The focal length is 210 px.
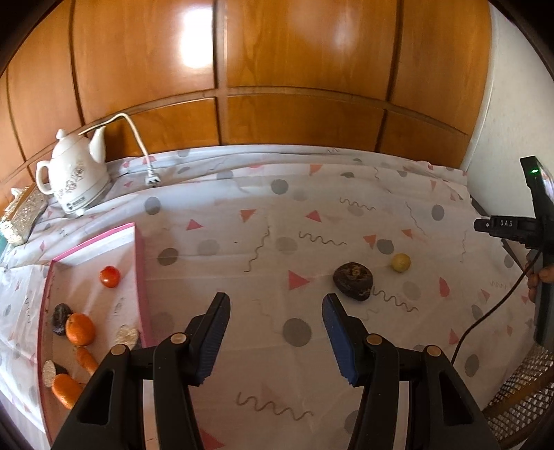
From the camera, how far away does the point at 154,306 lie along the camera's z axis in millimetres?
207

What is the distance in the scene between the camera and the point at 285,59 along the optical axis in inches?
12.24

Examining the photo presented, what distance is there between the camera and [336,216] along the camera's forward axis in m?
0.333

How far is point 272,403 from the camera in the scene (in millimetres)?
149

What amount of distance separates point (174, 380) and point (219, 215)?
28.6 centimetres

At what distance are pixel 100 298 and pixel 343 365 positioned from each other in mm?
286

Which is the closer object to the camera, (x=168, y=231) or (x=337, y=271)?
(x=337, y=271)

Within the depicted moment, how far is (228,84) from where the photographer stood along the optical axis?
346mm

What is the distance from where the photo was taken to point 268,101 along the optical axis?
1.253 ft

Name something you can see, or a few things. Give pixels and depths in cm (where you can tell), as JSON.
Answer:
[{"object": "woven chair seat", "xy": [519, 402]}, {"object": "red tomato", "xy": [109, 276], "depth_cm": 20.3}, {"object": "pink-edged tray", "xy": [140, 273], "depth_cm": 21.6}, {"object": "white ceramic kettle", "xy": [74, 180]}, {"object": "tissue box", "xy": [23, 215]}, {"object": "small yellow fruit", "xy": [401, 262], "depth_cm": 24.9}]

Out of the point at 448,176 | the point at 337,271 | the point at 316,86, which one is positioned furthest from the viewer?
the point at 448,176

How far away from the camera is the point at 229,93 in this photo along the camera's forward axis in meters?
0.366

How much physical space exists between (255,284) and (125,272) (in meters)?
0.176

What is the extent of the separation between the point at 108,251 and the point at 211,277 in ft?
0.594

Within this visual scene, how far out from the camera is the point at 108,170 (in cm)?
39.4

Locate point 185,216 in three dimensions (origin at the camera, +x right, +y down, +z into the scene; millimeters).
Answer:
(-141, -39, 313)

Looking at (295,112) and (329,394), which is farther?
(295,112)

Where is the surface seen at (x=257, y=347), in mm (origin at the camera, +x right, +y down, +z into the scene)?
(-17, 103, 189)
